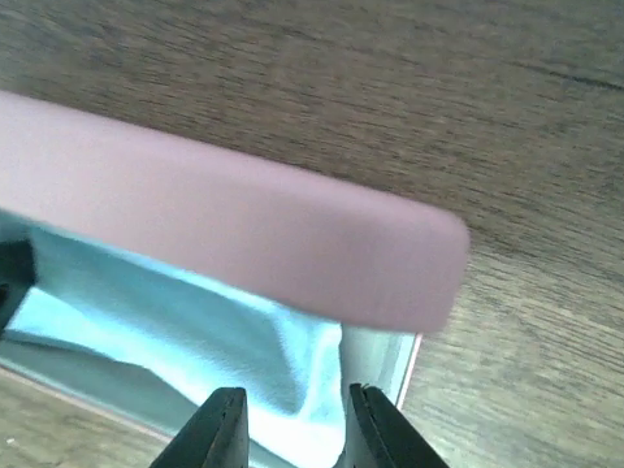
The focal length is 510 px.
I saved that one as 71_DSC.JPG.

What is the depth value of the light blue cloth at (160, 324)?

around 14.5 centimetres

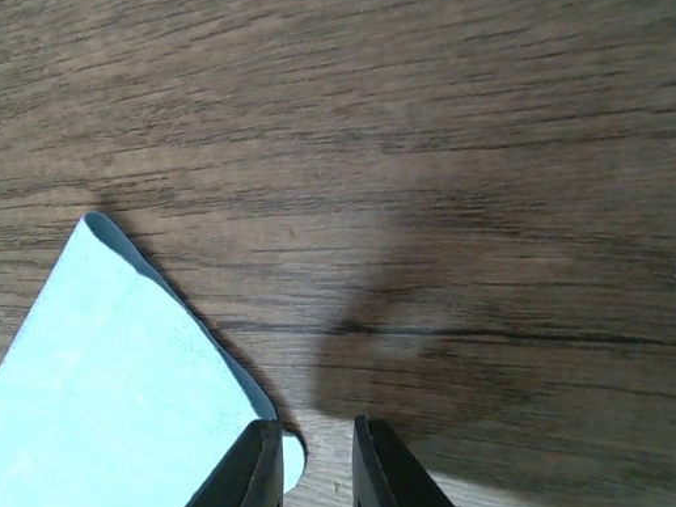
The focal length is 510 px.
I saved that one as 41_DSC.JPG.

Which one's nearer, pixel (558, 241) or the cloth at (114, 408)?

pixel (558, 241)

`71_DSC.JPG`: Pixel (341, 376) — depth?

around 13.6 centimetres

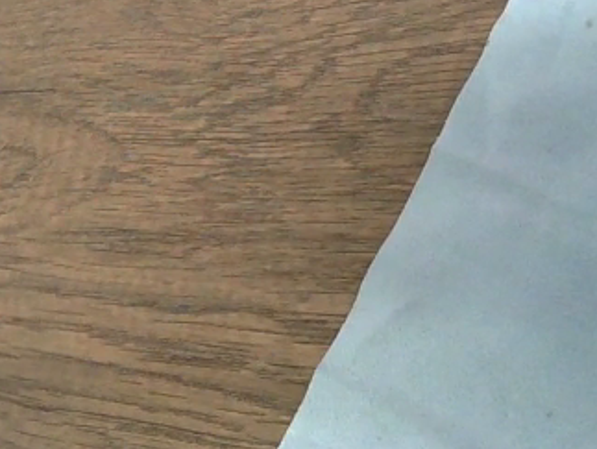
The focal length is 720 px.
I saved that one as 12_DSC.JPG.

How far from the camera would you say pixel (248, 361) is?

around 17.6 centimetres

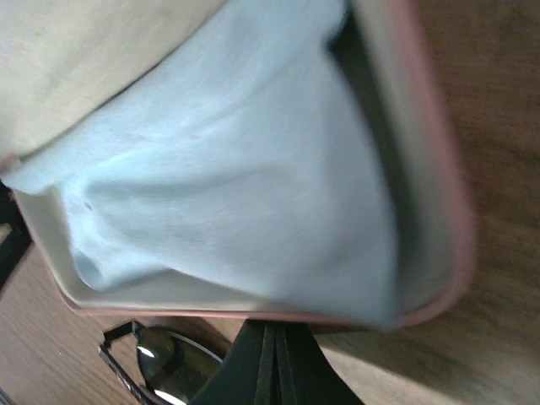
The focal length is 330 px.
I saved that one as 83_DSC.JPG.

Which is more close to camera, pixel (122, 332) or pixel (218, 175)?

pixel (218, 175)

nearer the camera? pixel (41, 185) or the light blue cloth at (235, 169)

the light blue cloth at (235, 169)

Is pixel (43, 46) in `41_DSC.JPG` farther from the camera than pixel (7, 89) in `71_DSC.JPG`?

no

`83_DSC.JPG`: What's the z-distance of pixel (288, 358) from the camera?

around 6.4 centimetres

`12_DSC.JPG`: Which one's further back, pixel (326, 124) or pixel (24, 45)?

pixel (24, 45)

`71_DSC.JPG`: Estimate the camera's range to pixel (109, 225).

around 5.9 centimetres

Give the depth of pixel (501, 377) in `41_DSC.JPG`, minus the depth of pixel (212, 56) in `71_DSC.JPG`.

-5.4 centimetres

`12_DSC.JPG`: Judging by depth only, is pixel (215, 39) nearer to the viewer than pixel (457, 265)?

no

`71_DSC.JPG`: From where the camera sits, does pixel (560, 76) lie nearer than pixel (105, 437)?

yes

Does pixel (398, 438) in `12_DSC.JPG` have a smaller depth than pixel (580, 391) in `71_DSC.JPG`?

no

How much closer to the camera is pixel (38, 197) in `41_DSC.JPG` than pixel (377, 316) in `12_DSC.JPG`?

4.7 centimetres

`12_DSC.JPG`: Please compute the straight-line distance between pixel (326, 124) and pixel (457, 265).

around 5.0 centimetres

